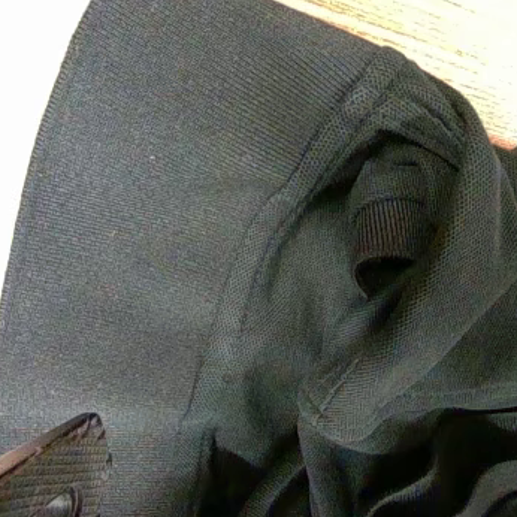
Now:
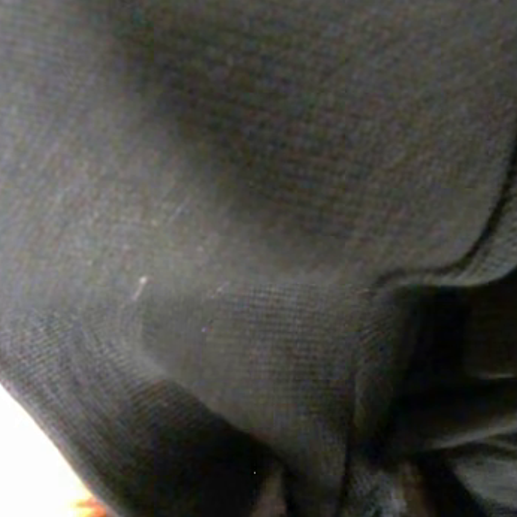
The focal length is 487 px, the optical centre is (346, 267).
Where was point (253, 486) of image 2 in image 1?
on the gripper
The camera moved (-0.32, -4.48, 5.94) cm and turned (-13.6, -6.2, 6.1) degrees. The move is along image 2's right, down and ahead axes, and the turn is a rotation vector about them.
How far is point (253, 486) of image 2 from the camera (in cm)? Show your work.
Same point in image 1: it moves with the camera, so can't triangulate
Estimated depth ≈ 6.6 cm
